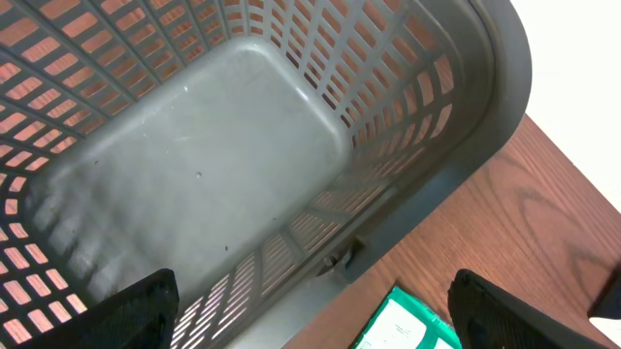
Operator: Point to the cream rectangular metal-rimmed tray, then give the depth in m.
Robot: not in this picture
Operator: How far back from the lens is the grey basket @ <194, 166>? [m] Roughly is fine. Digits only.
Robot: 0.40
